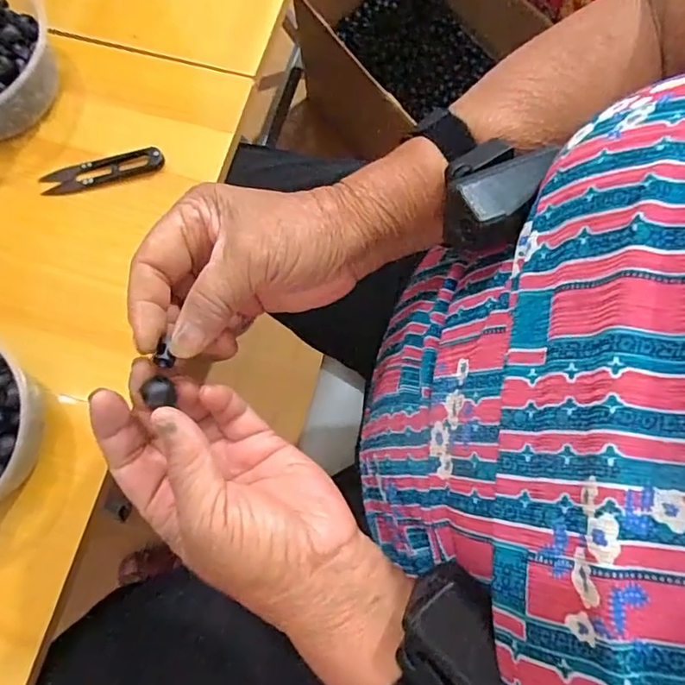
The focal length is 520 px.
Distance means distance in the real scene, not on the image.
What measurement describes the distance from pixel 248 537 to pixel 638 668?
14.7 centimetres

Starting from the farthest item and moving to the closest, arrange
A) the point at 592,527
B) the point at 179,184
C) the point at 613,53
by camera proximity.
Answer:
the point at 179,184 → the point at 613,53 → the point at 592,527

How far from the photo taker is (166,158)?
16.89 inches

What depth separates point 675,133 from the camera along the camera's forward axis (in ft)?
0.596

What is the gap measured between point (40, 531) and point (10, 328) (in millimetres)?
155

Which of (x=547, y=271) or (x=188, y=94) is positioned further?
(x=188, y=94)

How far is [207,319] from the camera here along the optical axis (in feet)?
0.784

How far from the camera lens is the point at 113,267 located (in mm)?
408

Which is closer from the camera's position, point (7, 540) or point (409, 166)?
point (409, 166)

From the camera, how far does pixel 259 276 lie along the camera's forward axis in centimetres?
23.7

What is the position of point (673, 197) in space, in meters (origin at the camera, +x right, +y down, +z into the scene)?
(0.110, -0.048, 0.172)

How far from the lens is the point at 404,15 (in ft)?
2.891

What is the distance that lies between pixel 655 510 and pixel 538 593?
0.051 meters

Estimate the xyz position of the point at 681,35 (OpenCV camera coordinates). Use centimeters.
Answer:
(16.0, -14.5, 24.5)

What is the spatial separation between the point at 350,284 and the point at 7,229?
313 mm

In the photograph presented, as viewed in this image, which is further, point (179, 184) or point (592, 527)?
point (179, 184)

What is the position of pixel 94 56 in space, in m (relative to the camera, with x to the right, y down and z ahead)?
(-0.216, -0.249, 0.451)

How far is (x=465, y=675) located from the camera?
0.206 metres

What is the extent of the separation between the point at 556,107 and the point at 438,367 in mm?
145

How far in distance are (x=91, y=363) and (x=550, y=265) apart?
337 millimetres

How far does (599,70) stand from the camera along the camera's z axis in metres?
0.261

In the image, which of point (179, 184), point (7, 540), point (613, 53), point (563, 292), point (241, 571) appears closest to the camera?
point (563, 292)

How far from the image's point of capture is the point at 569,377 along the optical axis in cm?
18.9
